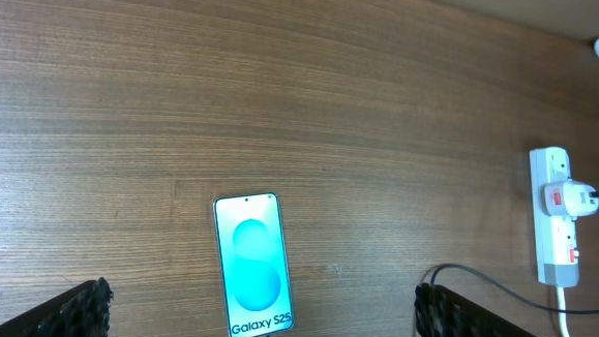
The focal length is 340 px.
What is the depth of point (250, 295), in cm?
34.0
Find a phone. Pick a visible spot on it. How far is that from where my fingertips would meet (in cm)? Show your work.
Where the fingertips would meet: at (265, 300), depth ≈ 9.5 cm
Phone: at (248, 218), depth ≈ 34.8 cm
Ahead = object depth − fingertip depth = 34.8 − 9.5 = 25.3 cm
Right of the fingertips ≈ -2.0 cm
Down from the fingertips ≈ 0.4 cm
Total distance = √(ahead² + right² + down²) = √(25.3² + (-2.0)² + 0.4²) = 25.4 cm
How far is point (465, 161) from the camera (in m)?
0.467
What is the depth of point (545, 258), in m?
0.485
